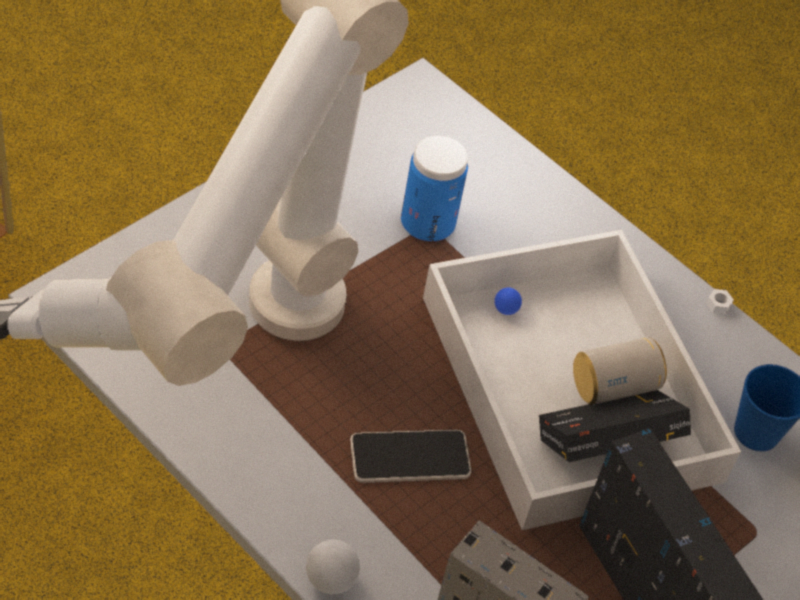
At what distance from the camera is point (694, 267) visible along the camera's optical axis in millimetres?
3654

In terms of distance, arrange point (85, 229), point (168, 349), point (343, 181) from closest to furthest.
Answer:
point (168, 349), point (343, 181), point (85, 229)

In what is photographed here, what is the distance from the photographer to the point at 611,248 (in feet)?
7.622

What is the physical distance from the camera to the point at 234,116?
379.1cm

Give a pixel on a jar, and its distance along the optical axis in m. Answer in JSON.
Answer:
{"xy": [434, 188], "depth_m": 2.257}

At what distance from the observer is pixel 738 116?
3999 millimetres

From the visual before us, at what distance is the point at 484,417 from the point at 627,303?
334mm

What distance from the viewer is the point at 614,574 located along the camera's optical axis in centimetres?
200.8

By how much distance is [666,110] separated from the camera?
398.2 cm

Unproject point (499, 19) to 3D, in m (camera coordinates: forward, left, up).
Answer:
(4.129, -0.261, 0.735)

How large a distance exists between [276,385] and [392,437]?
0.177 m

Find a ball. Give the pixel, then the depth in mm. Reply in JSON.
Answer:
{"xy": [333, 567], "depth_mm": 1916}

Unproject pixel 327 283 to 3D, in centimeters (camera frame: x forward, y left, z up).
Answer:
(214.5, 9.9, 2.2)

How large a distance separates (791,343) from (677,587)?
1786 mm

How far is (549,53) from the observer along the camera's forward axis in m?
4.068

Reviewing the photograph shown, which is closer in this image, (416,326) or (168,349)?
(168,349)

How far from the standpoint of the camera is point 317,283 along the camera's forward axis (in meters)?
2.127

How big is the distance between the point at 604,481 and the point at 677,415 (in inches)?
7.50

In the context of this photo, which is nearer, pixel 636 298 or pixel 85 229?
pixel 636 298
